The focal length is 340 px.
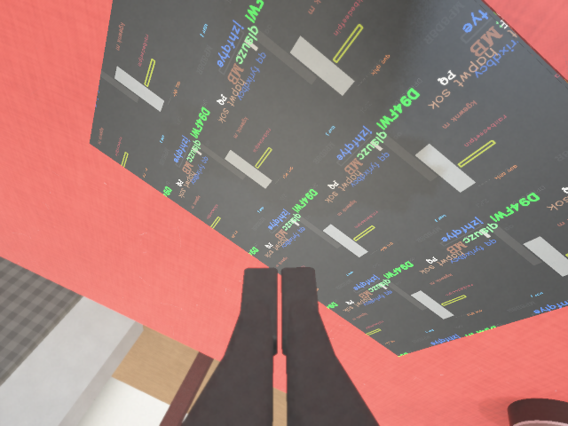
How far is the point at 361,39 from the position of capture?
0.119 metres

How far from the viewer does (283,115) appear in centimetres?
14.8

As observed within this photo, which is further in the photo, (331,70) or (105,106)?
(105,106)

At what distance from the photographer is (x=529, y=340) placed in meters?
0.204

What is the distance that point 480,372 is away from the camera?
0.241m

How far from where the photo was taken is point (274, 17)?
4.86 inches

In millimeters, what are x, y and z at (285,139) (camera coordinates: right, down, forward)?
(1, -34, 155)

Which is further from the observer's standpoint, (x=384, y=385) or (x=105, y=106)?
(x=384, y=385)

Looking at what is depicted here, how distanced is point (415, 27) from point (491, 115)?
42 millimetres

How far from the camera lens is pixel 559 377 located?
21.7 centimetres

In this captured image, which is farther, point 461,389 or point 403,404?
point 403,404

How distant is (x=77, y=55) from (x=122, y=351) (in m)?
2.670

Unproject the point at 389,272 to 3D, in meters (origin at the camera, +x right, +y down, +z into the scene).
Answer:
(0.059, 0.033, 0.189)

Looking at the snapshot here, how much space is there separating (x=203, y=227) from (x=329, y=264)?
3.72 inches

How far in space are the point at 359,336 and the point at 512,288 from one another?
12.4 centimetres

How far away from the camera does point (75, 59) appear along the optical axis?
180 millimetres

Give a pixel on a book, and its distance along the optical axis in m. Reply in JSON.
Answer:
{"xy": [355, 150], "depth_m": 0.147}

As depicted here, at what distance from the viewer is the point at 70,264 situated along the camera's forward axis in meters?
0.353
